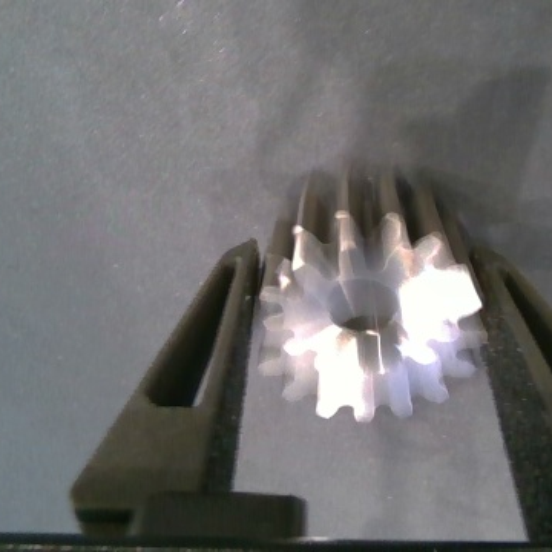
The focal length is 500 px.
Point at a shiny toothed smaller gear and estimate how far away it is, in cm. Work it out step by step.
Position in the image: (370, 299)
Opposite edges: (261, 299), (480, 299)
Size in the image = 480 − 261 = 219 px
Actual size ≈ 4.7 cm
Depth = focal length × actual size / size in the image = 500 × 4.7 / 219 = 10.7 cm
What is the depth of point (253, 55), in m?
0.11
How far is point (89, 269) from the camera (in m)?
0.16
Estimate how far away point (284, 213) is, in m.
0.14
